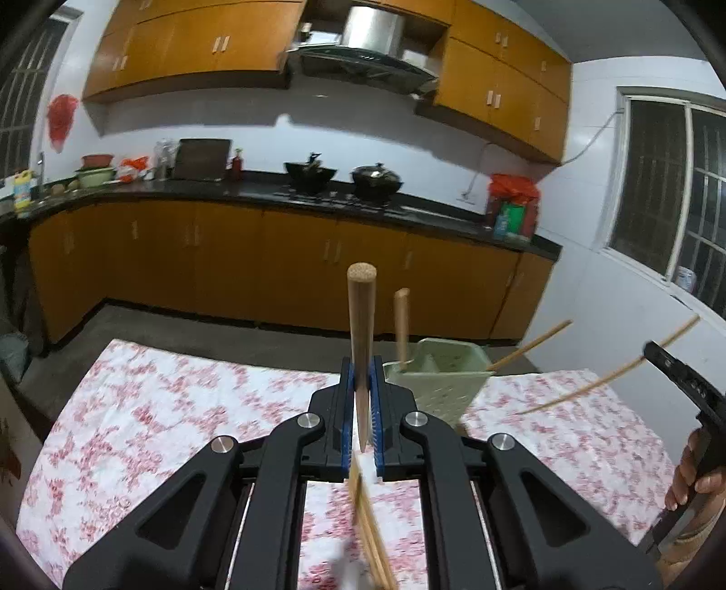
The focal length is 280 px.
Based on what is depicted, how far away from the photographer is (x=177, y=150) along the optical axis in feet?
4.74

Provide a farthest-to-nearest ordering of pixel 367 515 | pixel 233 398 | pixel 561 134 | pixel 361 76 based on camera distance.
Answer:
pixel 561 134, pixel 361 76, pixel 233 398, pixel 367 515

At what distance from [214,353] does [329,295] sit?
2.319 ft

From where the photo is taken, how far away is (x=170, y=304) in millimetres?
1410

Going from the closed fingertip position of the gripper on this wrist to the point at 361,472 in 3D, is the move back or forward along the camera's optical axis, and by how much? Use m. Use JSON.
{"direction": "forward", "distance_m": 0.173}

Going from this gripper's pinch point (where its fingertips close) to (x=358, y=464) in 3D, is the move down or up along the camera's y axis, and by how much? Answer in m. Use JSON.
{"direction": "down", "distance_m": 0.182}

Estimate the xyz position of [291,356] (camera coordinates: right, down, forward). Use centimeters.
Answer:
(-38.3, 33.2, 145.0)

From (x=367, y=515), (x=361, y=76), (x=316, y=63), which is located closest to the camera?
(x=367, y=515)

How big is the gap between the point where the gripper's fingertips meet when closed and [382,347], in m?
1.56

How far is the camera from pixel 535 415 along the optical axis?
445 mm

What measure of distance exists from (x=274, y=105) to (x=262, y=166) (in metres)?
0.45

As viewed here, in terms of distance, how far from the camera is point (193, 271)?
1347mm

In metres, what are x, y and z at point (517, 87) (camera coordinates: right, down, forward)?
(1.062, -1.415, 1.292)

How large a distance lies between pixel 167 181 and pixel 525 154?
8.699 feet

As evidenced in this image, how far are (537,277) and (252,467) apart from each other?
208.8 cm

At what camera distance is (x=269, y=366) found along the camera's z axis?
132.3 cm

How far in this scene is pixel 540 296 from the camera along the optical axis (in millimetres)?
1788

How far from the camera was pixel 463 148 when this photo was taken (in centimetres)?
181.2

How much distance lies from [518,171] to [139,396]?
102.76 inches

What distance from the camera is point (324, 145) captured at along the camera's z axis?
168.2 centimetres

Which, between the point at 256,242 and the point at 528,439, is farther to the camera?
the point at 256,242

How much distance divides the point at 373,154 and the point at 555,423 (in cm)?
183.9

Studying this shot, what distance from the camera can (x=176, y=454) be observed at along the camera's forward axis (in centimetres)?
24.5

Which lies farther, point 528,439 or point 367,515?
point 528,439

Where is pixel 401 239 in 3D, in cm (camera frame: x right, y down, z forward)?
(20.9, -29.3, 145.7)

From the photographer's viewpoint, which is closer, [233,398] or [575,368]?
[233,398]

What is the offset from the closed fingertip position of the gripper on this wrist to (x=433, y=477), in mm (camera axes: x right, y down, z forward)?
(17, 8, -77)
